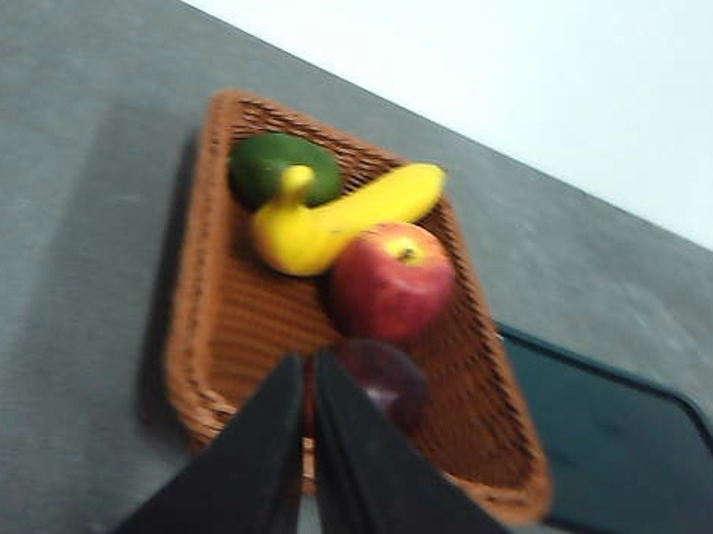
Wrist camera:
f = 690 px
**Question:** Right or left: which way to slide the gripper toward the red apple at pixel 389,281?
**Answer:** right

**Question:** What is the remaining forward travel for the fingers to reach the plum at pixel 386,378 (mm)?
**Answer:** 168 mm

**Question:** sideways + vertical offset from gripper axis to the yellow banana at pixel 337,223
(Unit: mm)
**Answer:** 17 mm right / 90 mm down

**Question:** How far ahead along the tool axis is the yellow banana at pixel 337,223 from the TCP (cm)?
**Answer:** 29.5 cm

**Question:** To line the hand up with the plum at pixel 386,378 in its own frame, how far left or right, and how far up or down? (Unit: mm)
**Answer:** 35 mm right / 116 mm down

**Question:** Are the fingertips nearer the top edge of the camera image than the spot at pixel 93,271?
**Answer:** no

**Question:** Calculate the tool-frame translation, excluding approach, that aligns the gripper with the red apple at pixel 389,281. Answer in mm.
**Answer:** 44 mm right / 103 mm down

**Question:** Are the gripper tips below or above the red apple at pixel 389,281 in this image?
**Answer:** below

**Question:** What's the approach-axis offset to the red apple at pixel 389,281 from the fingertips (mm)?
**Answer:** 241 mm

